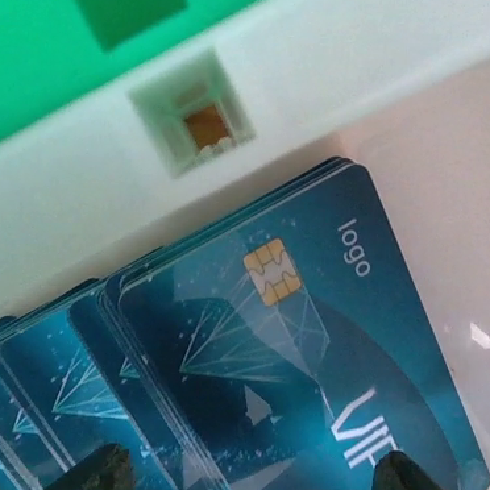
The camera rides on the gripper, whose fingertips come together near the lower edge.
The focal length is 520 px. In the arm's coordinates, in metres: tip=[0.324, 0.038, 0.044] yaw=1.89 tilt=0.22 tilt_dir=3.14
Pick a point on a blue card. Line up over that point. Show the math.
Blue card: at (352, 365)
Going straight down, the gripper lands at: (256, 446)
Error right in the image ≈ 0.019 m
Error up in the image ≈ 0.016 m
Image right, in the arm's axes = (cos(yaw), sin(yaw)) = (cos(1.89), sin(1.89)) = (-0.314, 0.949)
Image up, in the arm's axes = (-sin(yaw), cos(yaw)) = (-0.949, -0.314)
Move = error right * image right + error up * image up = 0.019 * (-0.314, 0.949) + 0.016 * (-0.949, -0.314) = (-0.021, 0.013) m
New position = tip + move = (0.324, 0.038) + (-0.021, 0.013) = (0.303, 0.051) m
Length of the move = sqrt((-0.021)^2 + 0.013^2) = 0.025 m
Lined up already (within 0.02 m)? 0.025 >= 0.02, so no
